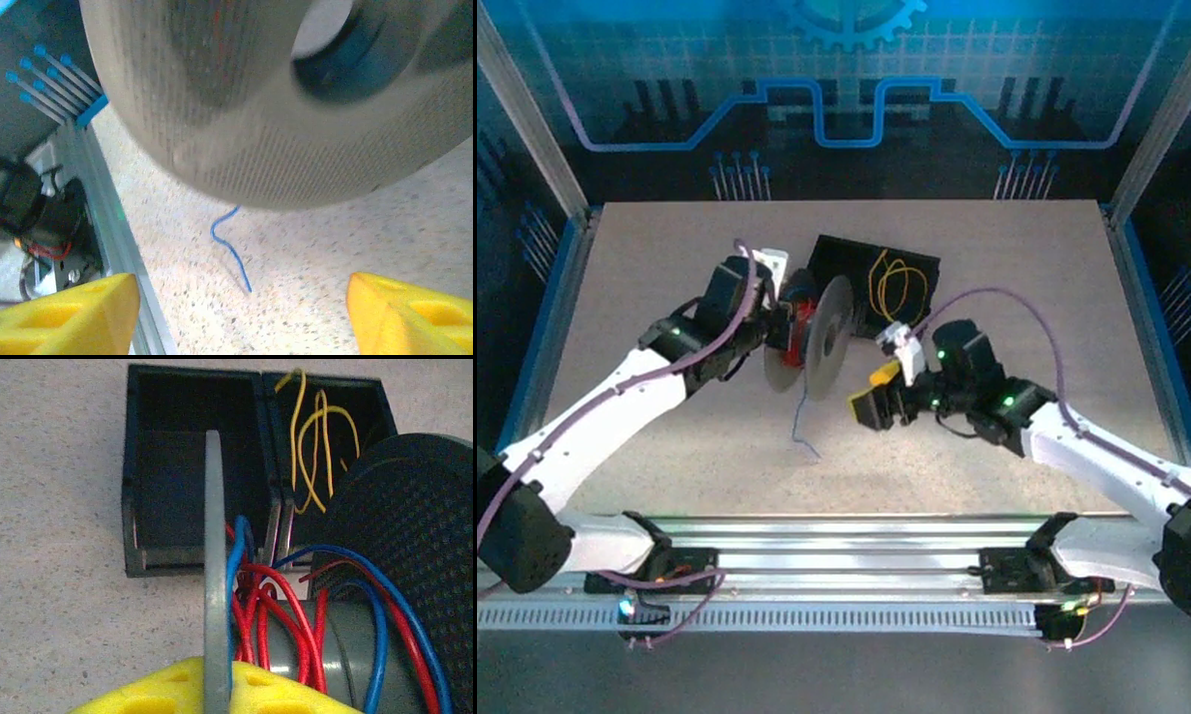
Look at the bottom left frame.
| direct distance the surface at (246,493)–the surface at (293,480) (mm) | 73 |
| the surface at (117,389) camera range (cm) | 41 |
